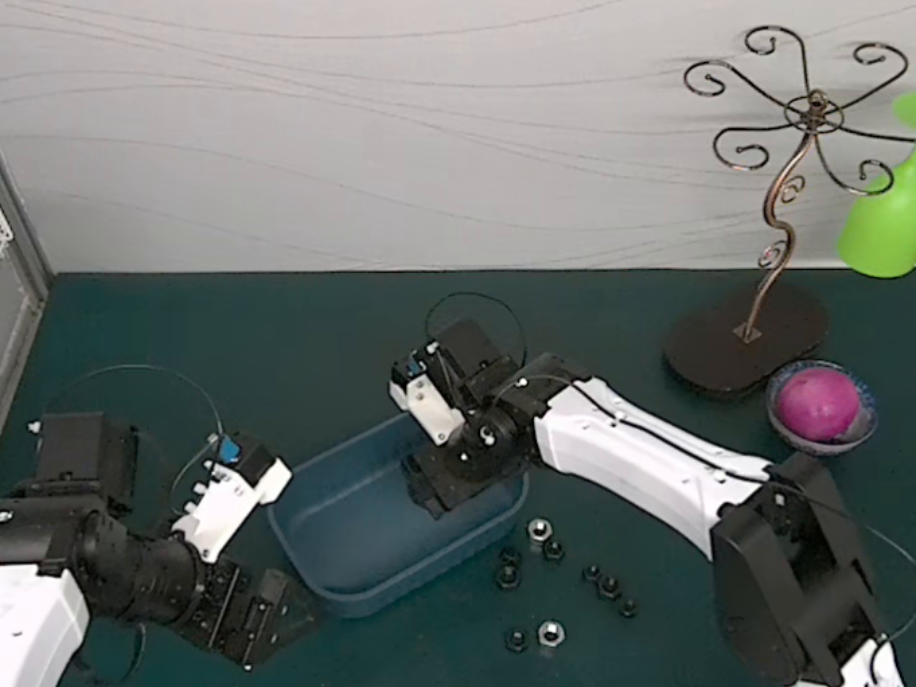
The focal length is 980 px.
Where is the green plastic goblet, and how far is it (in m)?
(884, 233), 0.967 m
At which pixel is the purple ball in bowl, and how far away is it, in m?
(823, 409), 1.021 m
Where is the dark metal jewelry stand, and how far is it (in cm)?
(722, 362), 113.6 cm
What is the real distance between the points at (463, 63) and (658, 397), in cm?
44.4
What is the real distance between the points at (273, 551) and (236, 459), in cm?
25.2
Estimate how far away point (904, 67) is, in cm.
96.0
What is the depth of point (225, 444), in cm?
69.9
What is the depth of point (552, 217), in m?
1.20
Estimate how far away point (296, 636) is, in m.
0.72
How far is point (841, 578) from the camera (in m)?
0.64
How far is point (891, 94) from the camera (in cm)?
94.2
